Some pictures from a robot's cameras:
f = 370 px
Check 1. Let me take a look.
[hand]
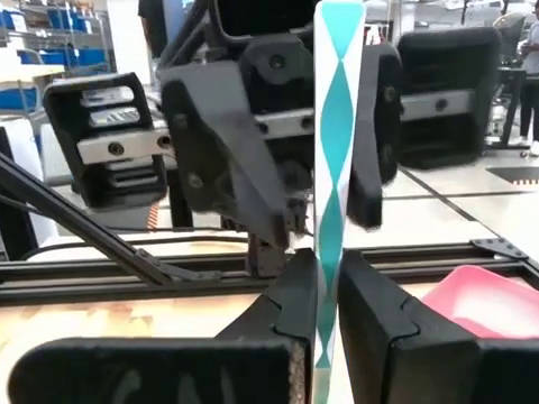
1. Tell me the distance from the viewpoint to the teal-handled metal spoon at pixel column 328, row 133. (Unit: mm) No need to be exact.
The z-distance from the camera to the teal-handled metal spoon at pixel column 328, row 133 is 89 mm.
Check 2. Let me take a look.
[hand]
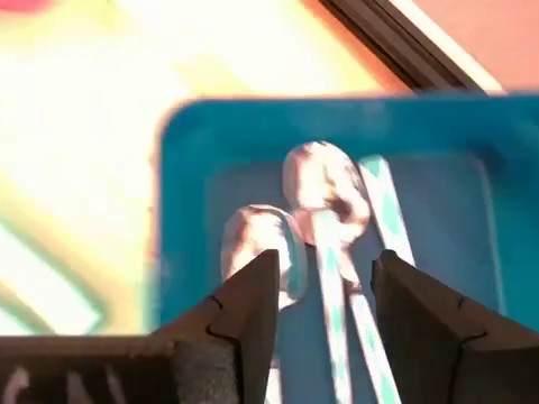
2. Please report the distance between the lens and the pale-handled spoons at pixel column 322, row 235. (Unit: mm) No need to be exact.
By my estimate, the pale-handled spoons at pixel column 322, row 235 are 207 mm from the camera.
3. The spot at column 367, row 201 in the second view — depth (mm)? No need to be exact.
Seen from the camera, the spot at column 367, row 201 in the second view lies at a depth of 212 mm.
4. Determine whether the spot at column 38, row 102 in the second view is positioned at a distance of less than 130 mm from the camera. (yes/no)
No
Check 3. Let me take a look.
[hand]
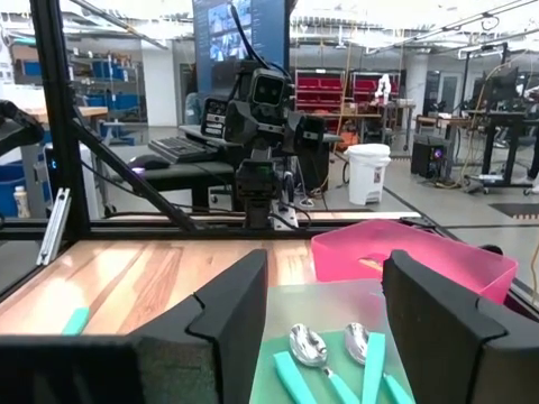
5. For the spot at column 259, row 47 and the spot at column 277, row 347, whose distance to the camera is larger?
From the camera's viewpoint, the farther of the spot at column 259, row 47 and the spot at column 277, row 347 is the spot at column 259, row 47.
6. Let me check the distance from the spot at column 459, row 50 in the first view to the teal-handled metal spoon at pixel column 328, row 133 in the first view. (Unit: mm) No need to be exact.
Measured point to point, the spot at column 459, row 50 in the first view and the teal-handled metal spoon at pixel column 328, row 133 in the first view are 103 mm apart.
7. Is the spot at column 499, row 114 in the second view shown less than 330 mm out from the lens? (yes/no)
Yes
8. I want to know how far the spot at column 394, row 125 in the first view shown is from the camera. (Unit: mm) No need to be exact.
From where the picture was taken, the spot at column 394, row 125 in the first view shown is about 150 mm away.
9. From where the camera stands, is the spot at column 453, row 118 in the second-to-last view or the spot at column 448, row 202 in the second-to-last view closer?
Of the spot at column 453, row 118 in the second-to-last view and the spot at column 448, row 202 in the second-to-last view, the lower depth value goes to the spot at column 453, row 118 in the second-to-last view.
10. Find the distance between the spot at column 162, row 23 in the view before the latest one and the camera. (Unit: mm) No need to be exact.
The spot at column 162, row 23 in the view before the latest one appears at a camera distance of 240 mm.
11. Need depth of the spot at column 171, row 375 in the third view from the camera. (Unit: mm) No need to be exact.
The camera is separated from the spot at column 171, row 375 in the third view by 44 mm.
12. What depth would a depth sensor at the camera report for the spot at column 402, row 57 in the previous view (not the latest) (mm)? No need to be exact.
Relative to the camera, the spot at column 402, row 57 in the previous view (not the latest) sits at a depth of 226 mm.
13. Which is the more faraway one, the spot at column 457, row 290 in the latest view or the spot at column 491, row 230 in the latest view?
Between the spot at column 457, row 290 in the latest view and the spot at column 491, row 230 in the latest view, the greater distance from the camera belongs to the spot at column 491, row 230 in the latest view.
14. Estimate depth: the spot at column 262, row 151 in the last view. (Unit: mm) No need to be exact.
The camera sees the spot at column 262, row 151 in the last view at a depth of 718 mm.
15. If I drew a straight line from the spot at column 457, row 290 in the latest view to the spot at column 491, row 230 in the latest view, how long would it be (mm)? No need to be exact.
The segment joining the spot at column 457, row 290 in the latest view and the spot at column 491, row 230 in the latest view has a length of 3631 mm.
